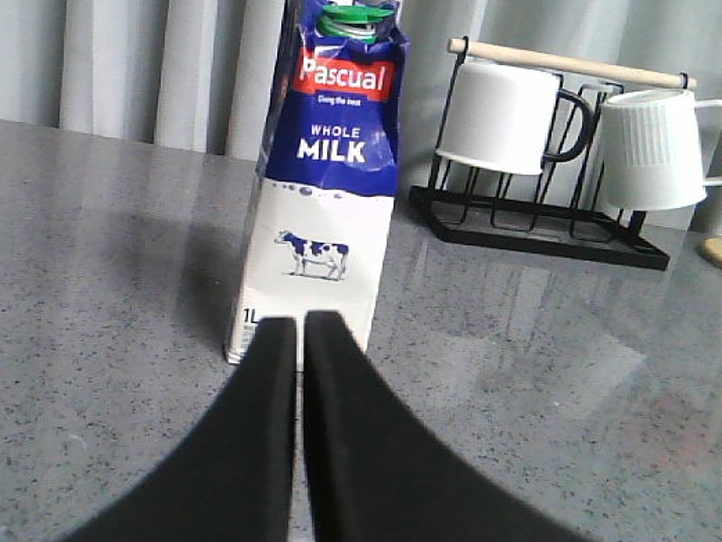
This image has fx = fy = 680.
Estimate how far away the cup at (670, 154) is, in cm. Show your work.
Actual size ~ 10.5 cm
Edges: (669, 90), (671, 208)
Size in pixels = sqrt((671 - 669)**2 + (208 - 90)**2) = 118 px
Depth = focal length * actual size / size in pixels = 680 * 10.5 / 118 = 60.5 cm
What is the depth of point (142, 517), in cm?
6.4
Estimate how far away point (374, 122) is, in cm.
33.5
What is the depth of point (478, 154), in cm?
59.1
